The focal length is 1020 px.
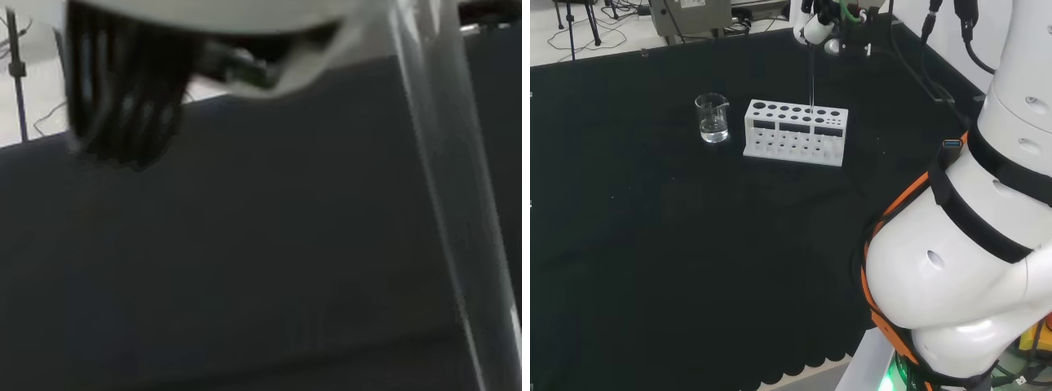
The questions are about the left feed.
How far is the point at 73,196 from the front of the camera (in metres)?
0.724

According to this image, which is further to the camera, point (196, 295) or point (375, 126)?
point (375, 126)

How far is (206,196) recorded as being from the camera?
26.86 inches

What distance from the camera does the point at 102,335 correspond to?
0.570m

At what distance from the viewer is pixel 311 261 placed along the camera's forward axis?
1.935ft

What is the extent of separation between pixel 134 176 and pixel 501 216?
0.266 meters

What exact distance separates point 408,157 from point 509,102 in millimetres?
86

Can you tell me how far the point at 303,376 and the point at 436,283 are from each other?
0.308ft

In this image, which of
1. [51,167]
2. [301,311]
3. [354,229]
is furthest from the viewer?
[51,167]

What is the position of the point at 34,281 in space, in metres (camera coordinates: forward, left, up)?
(0.636, 0.143, -0.055)

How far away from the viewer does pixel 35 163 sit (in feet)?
2.576

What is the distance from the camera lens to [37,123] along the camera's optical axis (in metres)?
2.799

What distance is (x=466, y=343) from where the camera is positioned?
0.503 metres

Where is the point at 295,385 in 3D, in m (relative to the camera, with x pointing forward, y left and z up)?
(0.501, -0.017, -0.093)

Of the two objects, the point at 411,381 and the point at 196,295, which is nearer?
the point at 411,381

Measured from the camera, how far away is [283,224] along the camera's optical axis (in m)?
0.631

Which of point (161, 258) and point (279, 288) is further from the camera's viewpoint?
point (161, 258)

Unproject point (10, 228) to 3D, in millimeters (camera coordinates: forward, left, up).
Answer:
(703, 175, -23)

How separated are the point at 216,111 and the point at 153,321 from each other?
26.4cm

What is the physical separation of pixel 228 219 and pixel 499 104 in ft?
0.663

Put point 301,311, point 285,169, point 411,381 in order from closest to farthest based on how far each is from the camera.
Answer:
point 411,381, point 301,311, point 285,169

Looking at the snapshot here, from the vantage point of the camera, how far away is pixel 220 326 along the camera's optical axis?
0.555 metres

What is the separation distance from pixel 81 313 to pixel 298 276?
0.426 ft
